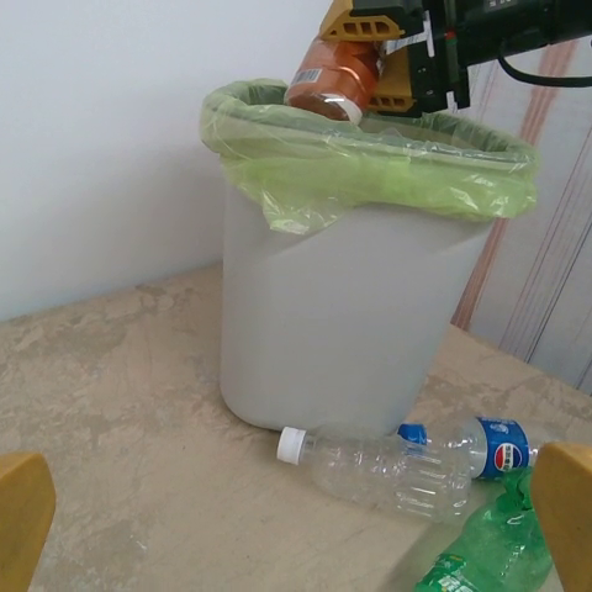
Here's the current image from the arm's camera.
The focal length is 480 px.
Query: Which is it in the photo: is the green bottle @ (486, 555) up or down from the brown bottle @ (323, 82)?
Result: Down
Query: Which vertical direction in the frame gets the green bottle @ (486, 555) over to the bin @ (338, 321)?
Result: Up
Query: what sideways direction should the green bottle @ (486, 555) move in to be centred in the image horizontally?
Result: Left
